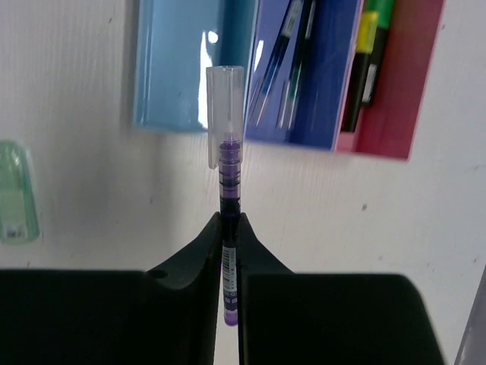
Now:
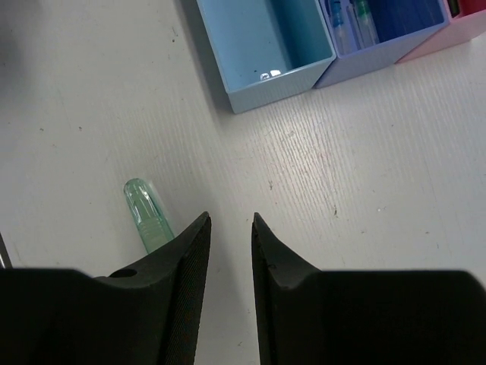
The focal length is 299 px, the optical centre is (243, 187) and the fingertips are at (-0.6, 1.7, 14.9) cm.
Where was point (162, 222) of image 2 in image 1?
[26, 194]
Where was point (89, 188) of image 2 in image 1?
out of view
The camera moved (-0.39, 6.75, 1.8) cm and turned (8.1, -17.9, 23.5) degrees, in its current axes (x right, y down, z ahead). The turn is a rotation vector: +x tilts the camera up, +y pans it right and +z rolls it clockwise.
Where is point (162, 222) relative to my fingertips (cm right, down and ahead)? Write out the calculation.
Match in image 1: (26, 194)
Lens distortion: small
Corrected for the turn = (26, 194) rotated by (-8.1, 17.9, -23.5) degrees = (165, 291)
Disparity in y = 291 - 222 = 69 px
Pixels from centre = 291 - 187 = 104 px
Depth = (focal length · move down - pixels from centre · move ahead) / disparity = (299 · 6.75 - 104 · 1.8) / 69 = (2018.25 - 187.2) / 69 = 1831.05 / 69 = 26.5 cm
Right of the camera = (x - centre x) · depth / focal length = (162 - 243) · 26.5 / 299 = -7.2 cm
Down from the camera = (y - centre y) · depth / focal length = (222 - 187) · 26.5 / 299 = 3.1 cm
Offset = (right, down, depth) - fingertips = (-7.2, 3.1, 26.5) - (-0.6, 1.7, 14.9) = (-6.6, 1.4, 11.6) cm
Between the fingers? no
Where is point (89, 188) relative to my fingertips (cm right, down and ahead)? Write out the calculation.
Match in image 1: out of view, so can't triangulate
Estimated depth ≈ 26.6 cm
Right of the camera = (x - centre x) · depth / focal length = (89 - 243) · 26.6 / 299 = -13.7 cm
Down from the camera = (y - centre y) · depth / focal length = (188 - 187) · 26.6 / 299 = 0.1 cm
Offset = (right, down, depth) - fingertips = (-13.7, 0.1, 26.6) - (-0.6, 1.7, 14.9) = (-13.1, -1.6, 11.7) cm
Between the fingers? no
